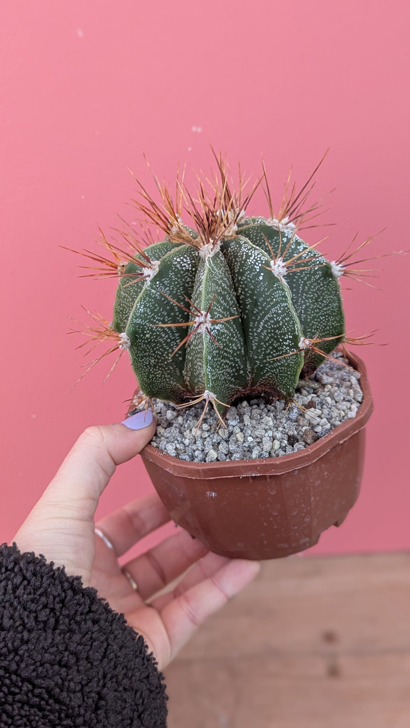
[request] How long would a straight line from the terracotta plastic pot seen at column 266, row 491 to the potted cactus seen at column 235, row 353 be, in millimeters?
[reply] about 61 millimeters
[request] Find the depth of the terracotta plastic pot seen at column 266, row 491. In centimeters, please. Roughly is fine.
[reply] about 29 centimeters
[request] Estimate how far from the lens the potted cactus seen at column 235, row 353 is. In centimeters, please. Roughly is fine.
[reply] about 29 centimeters
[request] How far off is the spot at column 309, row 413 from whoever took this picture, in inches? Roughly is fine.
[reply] about 12 inches
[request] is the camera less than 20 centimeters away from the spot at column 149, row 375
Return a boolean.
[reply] false
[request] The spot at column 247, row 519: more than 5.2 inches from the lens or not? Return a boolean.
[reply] true
